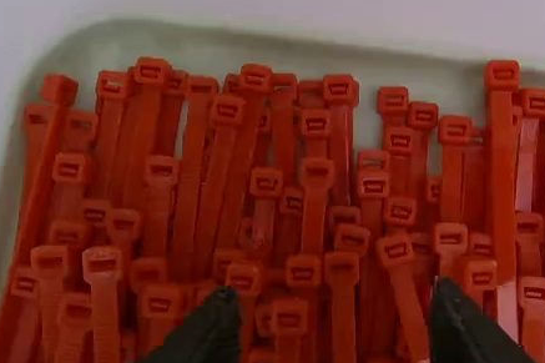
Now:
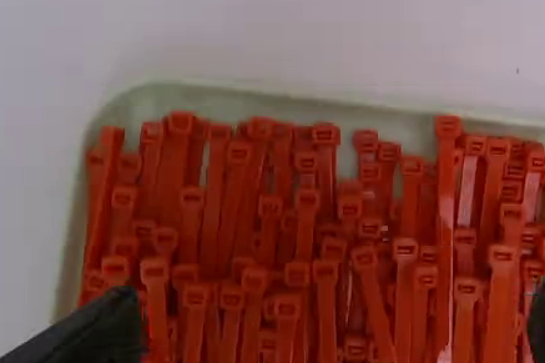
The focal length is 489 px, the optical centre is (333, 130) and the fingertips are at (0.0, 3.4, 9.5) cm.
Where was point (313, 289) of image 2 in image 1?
[324, 295]
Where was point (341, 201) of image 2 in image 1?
[361, 176]
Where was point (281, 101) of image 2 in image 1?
[283, 50]
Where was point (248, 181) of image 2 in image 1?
[238, 148]
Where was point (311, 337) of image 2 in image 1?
[321, 361]
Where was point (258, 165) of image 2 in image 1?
[252, 126]
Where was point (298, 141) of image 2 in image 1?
[305, 97]
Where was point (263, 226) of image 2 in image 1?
[257, 209]
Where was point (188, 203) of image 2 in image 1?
[157, 178]
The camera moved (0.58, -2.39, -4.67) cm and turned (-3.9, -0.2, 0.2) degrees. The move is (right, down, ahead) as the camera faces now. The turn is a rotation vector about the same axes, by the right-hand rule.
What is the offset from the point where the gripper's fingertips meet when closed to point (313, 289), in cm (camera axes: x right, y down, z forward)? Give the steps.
Match in image 1: (324, 295)
Lens distortion: small
Without the rotation = (324, 295) rotated by (3.9, 0.2, -0.2) degrees = (326, 259)
Disparity in y = 259 - 289 = -30 px
Pixels from centre = 259 - 130 = 129 px
Depth = (focal length * move down - pixels from centre * move ahead) / disparity = (489 * (-2.39) - 129 * (-4.67)) / (-30) = (-1168.71 - (-602.43)) / (-30) = -566.28 / (-30) = 18.9 cm
Right of the camera = (x - centre x) * depth / focal length = (313 - 333) * 18.9 / 489 = -0.8 cm
Down from the camera = (y - centre y) * depth / focal length = (289 - 130) * 18.9 / 489 = 6.1 cm
From the fingertips = (right, down, depth) - fingertips = (-0.8, 6.1, 18.9) - (0.0, 3.4, 9.5) = (-0.8, 2.7, 9.4) cm
Between the fingers? no
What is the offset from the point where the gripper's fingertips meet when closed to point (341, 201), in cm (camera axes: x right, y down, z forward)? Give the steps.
Match in image 1: (361, 176)
Lens distortion: small
Without the rotation = (361, 176) rotated by (3.9, 0.2, -0.2) degrees = (363, 142)
Disparity in y = 142 - 201 = -59 px
Pixels from centre = 142 - 130 = 12 px
Depth = (focal length * move down - pixels from centre * move ahead) / disparity = (489 * (-2.39) - 12 * (-4.67)) / (-59) = (-1168.71 - (-56.04)) / (-59) = -1112.67 / (-59) = 18.9 cm
Right of the camera = (x - centre x) * depth / focal length = (341 - 333) * 18.9 / 489 = 0.3 cm
Down from the camera = (y - centre y) * depth / focal length = (201 - 130) * 18.9 / 489 = 2.7 cm
From the fingertips = (right, down, depth) - fingertips = (0.3, 2.7, 18.9) - (0.0, 3.4, 9.5) = (0.3, -0.7, 9.4) cm
Between the fingers? no
